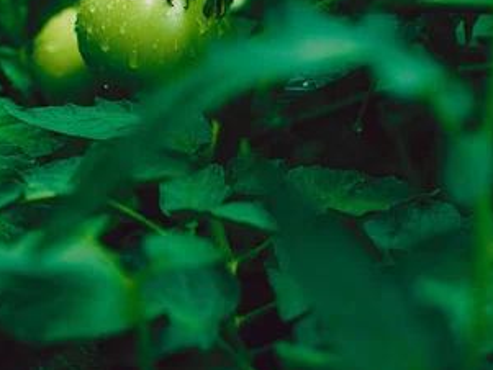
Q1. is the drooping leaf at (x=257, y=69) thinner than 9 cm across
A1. Yes.

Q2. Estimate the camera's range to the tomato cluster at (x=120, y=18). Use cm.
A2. 59.7 cm.

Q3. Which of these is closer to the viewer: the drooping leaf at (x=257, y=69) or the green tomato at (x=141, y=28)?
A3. The drooping leaf.

